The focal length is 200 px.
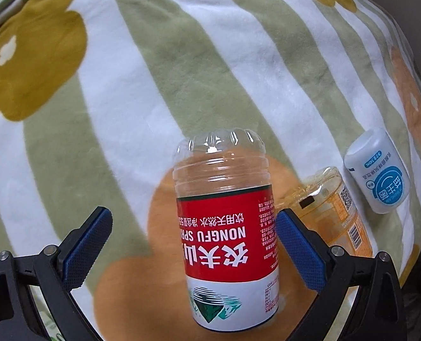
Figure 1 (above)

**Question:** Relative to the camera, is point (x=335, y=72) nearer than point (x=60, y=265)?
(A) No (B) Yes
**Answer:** A

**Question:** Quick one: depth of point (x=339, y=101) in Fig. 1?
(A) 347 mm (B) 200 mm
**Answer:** B

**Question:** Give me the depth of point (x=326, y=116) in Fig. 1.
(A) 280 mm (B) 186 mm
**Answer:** B

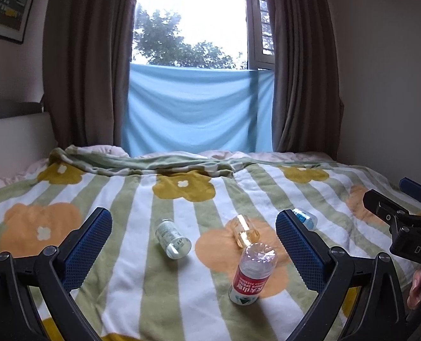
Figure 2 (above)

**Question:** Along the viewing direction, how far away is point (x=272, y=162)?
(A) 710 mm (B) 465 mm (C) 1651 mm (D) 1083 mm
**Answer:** D

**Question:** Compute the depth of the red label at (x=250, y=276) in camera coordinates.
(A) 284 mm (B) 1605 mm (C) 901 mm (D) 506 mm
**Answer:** A

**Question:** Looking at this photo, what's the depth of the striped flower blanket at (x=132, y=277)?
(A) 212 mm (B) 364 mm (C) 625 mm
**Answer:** B

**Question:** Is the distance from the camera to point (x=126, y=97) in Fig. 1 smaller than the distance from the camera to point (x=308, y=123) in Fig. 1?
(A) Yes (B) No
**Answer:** A

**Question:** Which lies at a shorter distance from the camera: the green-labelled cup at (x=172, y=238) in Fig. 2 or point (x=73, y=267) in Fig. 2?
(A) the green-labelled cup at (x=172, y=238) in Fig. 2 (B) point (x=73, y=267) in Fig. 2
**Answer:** B

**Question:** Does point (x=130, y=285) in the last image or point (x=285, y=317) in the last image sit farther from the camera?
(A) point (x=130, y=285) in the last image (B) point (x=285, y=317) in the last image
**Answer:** A

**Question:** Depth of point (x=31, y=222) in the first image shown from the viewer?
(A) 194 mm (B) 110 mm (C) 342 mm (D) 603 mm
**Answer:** B

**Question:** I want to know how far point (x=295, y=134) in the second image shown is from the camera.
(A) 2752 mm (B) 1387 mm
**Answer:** B

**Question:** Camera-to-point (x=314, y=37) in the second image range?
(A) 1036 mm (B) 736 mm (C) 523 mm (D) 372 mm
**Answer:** A

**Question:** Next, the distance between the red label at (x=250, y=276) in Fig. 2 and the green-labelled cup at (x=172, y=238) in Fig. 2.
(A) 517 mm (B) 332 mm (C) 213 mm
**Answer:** C

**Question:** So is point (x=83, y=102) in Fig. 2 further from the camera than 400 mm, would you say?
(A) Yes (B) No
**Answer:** A

